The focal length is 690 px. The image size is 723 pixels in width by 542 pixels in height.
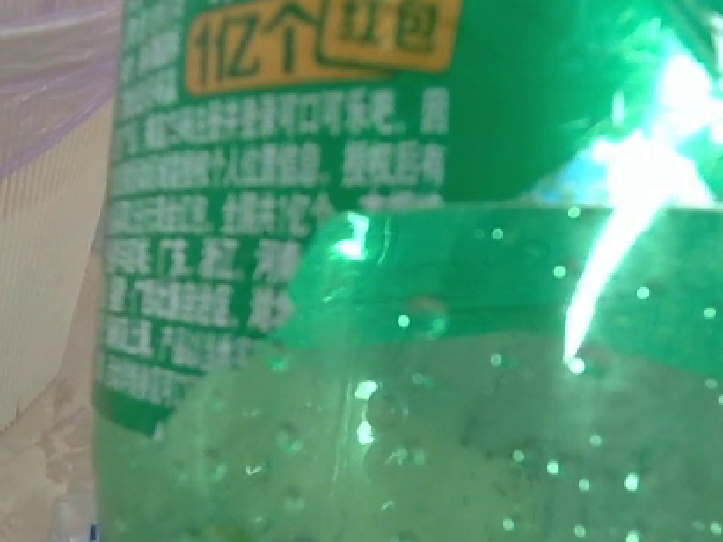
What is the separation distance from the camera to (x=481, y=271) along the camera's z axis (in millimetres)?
55

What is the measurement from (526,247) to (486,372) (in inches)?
0.41

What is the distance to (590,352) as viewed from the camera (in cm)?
5.4

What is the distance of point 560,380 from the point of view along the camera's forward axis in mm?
54

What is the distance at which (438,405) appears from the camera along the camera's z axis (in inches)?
2.15

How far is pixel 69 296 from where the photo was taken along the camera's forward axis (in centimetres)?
45.5

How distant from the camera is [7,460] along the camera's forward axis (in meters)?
0.459

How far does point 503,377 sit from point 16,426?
1.661 ft

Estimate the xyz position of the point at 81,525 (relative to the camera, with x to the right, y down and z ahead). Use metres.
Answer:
(-0.182, 0.165, 0.439)

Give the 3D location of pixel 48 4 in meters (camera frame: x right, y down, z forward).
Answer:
(-0.194, -0.164, 0.443)

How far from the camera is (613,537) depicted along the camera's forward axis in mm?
51

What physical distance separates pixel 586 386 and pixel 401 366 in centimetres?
1.5

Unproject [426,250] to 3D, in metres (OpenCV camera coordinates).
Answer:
(0.005, -0.002, 0.056)

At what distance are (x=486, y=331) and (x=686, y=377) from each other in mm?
17

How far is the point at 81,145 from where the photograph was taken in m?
0.354

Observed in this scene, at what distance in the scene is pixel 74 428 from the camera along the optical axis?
0.499m
